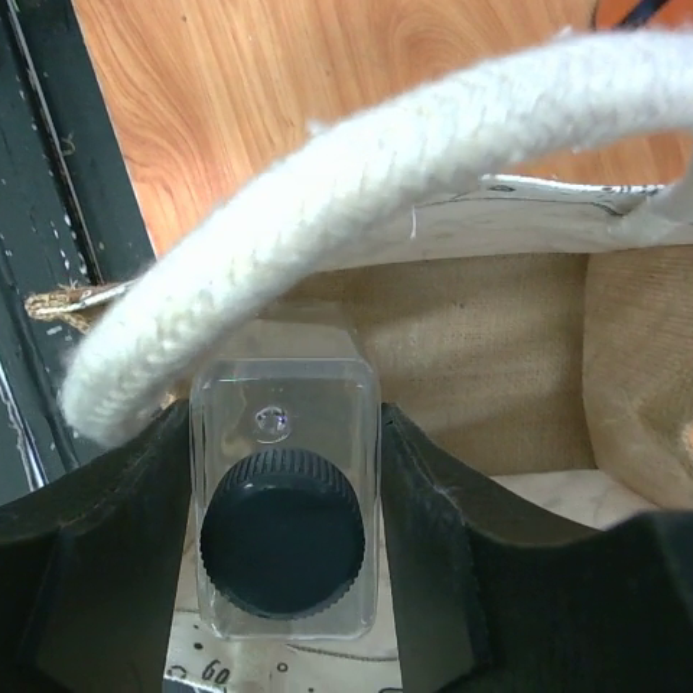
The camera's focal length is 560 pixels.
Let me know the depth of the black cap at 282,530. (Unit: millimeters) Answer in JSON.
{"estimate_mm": 110}
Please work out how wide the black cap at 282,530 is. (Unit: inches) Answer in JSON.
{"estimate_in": 1.3}
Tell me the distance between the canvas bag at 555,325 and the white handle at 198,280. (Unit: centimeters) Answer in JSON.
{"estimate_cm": 23.9}
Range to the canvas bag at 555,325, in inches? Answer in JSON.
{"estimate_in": 11.2}
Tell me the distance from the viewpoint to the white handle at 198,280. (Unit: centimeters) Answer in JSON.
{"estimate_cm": 9.2}
